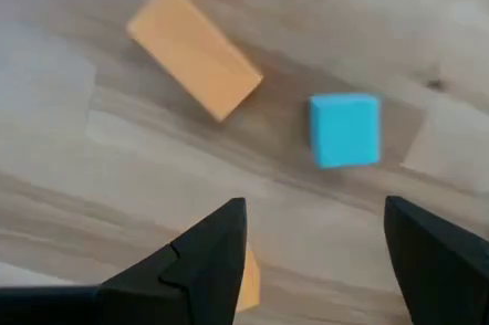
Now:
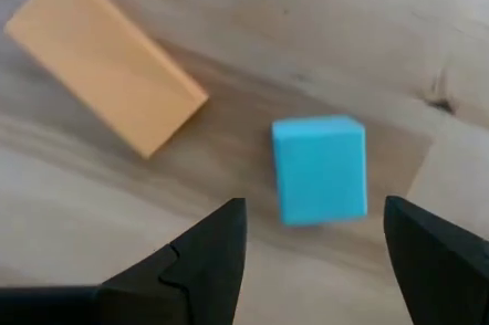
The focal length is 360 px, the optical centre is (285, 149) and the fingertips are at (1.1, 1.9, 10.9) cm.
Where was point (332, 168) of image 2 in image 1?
[355, 126]
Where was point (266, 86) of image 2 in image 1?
[305, 70]
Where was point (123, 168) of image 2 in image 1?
[199, 131]
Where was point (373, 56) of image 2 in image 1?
[385, 48]
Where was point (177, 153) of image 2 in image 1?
[238, 119]
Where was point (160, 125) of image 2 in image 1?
[230, 97]
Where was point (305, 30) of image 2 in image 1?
[336, 29]
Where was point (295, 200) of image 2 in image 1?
[329, 148]
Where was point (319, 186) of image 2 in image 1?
[345, 139]
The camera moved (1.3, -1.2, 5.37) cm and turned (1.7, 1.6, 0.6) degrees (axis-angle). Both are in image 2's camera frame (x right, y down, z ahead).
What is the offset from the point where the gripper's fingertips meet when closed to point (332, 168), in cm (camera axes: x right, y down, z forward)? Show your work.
Match in image 1: (355, 126)
Lens distortion: small
Corrected for the turn = (355, 126) rotated by (-1.7, -1.6, -0.6) degrees = (344, 136)
Disparity in y = 136 - 168 = -32 px
Pixels from centre = 136 - 149 = -13 px
Depth = (focal length × move down - pixels from centre × move ahead) / disparity = (360 × (-1.2) - (-13) × 5.37) / (-32) = (-432 - (-69.81)) / (-32) = -362.19 / (-32) = 11.3 cm
Right of the camera = (x - centre x) × depth / focal length = (332 - 285) × 11.3 / 360 = 1.5 cm
Down from the camera = (y - centre y) × depth / focal length = (168 - 149) × 11.3 / 360 = 0.6 cm
Offset = (right, down, depth) - fingertips = (1.5, 0.6, 11.3) - (1.1, 1.9, 10.9) = (0.4, -1.3, 0.4) cm
If I closed now, would that point be between the fingertips? maybe
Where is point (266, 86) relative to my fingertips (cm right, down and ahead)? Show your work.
Match in image 1: (305, 70)
Lens distortion: small
Corrected for the turn = (305, 70) rotated by (-1.7, -1.6, -0.6) degrees = (294, 81)
Disparity in x = 294 - 266 = 28 px
Pixels from centre = 294 - 285 = 9 px
Depth = (focal length × move right - pixels from centre × move ahead) / disparity = (360 × 1.3 - 9 × 5.37) / 28 = (468 - 48.33) / 28 = 419.67 / 28 = 15.0 cm
Right of the camera = (x - centre x) × depth / focal length = (266 - 285) × 15.0 / 360 = -0.8 cm
Down from the camera = (y - centre y) × depth / focal length = (86 - 149) × 15.0 / 360 = -2.6 cm
Offset = (right, down, depth) - fingertips = (-0.8, -2.6, 15.0) - (1.1, 1.9, 10.9) = (-1.9, -4.5, 4.1) cm
If I closed now, would that point be between the fingertips? no
